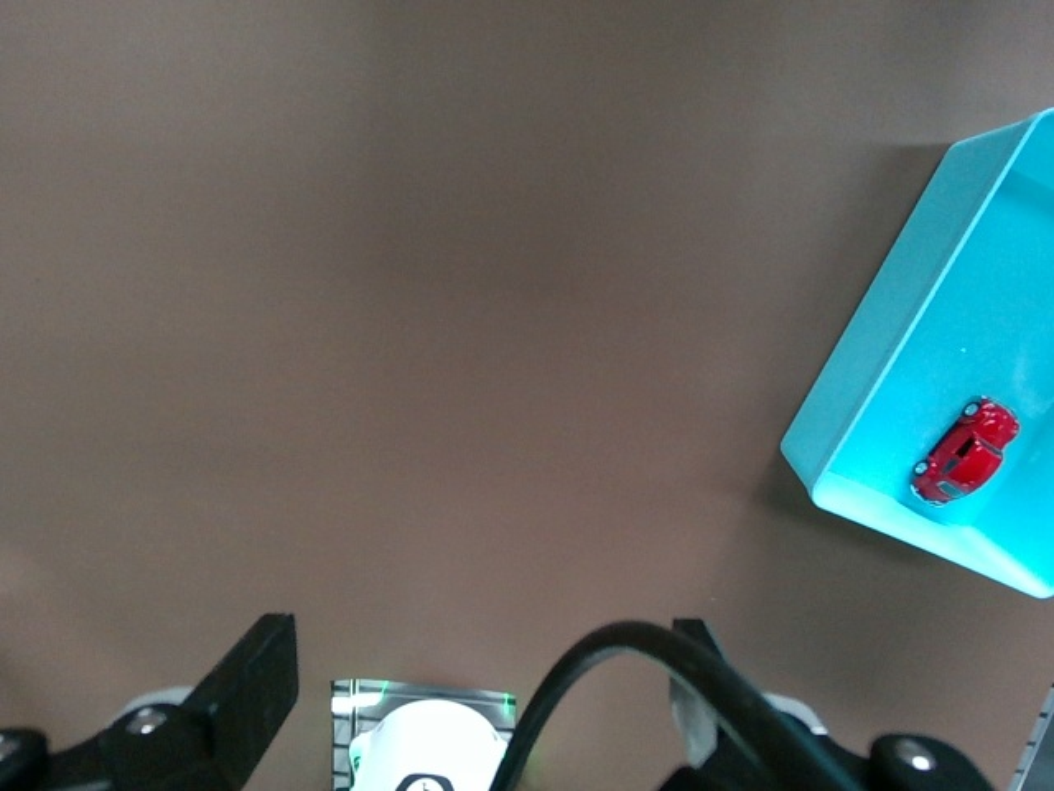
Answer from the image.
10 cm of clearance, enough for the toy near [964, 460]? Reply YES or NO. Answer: YES.
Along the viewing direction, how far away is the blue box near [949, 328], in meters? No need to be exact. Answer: Roughly 0.55 m.
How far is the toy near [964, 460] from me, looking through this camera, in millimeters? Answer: Roughly 570 mm.
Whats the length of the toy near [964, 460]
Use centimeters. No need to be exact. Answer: Roughly 10 cm.
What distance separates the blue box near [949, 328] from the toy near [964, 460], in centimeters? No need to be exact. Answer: Roughly 12 cm.
